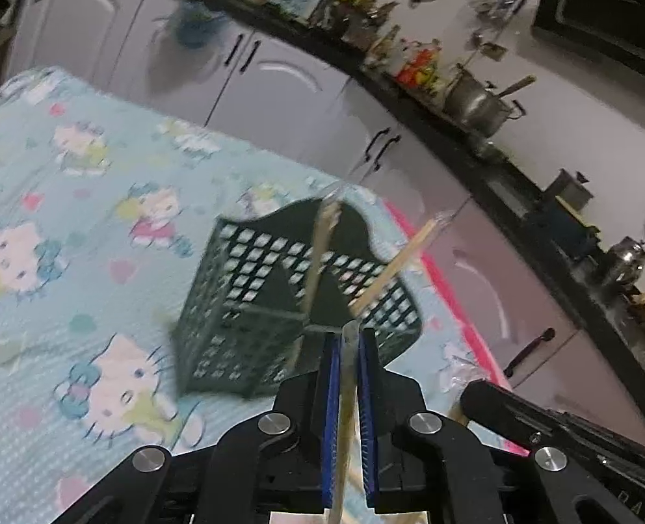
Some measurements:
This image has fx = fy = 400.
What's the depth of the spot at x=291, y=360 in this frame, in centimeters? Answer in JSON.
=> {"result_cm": 31.0}
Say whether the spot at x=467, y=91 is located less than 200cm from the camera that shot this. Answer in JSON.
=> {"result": true}
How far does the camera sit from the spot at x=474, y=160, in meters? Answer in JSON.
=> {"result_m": 0.985}
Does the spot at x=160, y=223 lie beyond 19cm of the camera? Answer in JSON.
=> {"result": true}
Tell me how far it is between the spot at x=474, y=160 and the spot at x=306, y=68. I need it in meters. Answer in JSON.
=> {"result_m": 0.730}
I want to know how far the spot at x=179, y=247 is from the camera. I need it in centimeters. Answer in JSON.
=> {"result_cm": 41.1}
